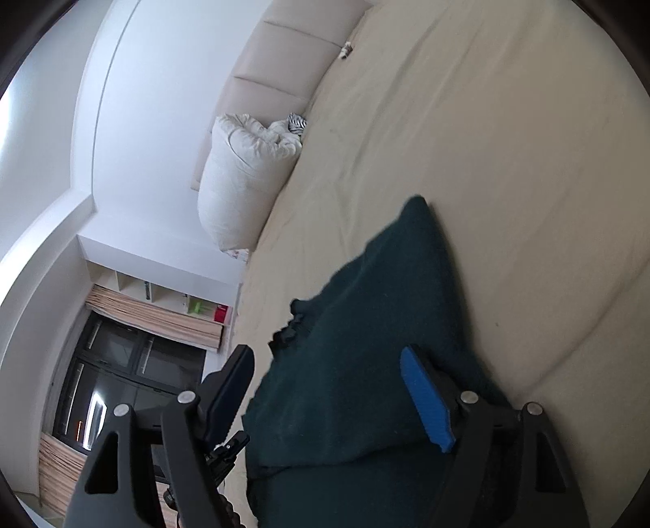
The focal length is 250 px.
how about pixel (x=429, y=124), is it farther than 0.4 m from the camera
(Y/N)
N
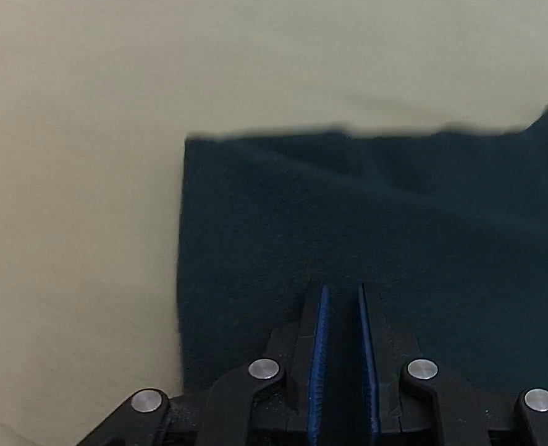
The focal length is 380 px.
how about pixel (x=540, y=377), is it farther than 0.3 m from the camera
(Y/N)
N
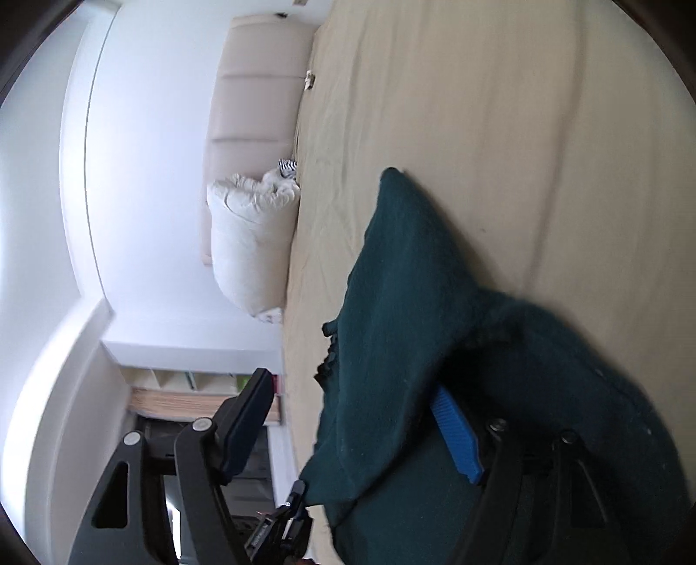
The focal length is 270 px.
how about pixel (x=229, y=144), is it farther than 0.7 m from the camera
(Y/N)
Y
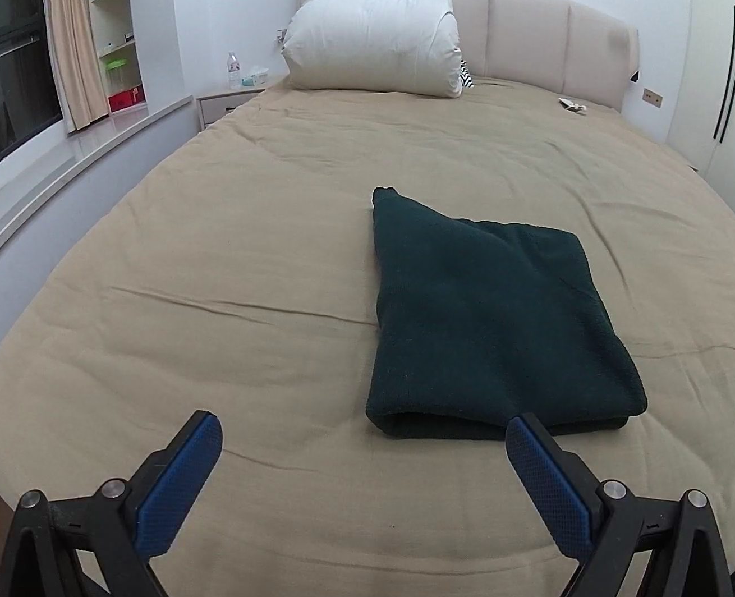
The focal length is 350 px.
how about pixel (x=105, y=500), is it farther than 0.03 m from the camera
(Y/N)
Y
